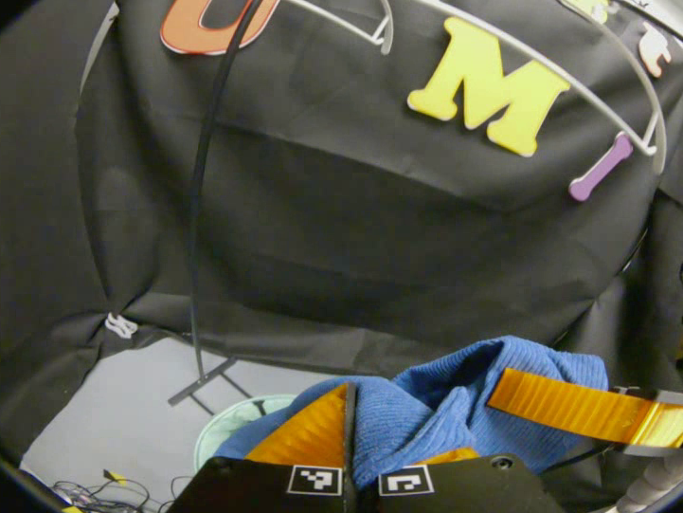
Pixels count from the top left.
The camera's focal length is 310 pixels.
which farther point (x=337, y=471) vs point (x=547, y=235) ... point (x=547, y=235)
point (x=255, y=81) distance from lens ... 51.3 centimeters
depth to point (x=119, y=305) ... 87.8 centimeters
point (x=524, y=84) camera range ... 44.1 centimeters
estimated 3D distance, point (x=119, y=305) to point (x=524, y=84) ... 139.5 centimeters
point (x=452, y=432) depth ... 8.3 centimeters
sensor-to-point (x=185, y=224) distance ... 76.6 centimeters
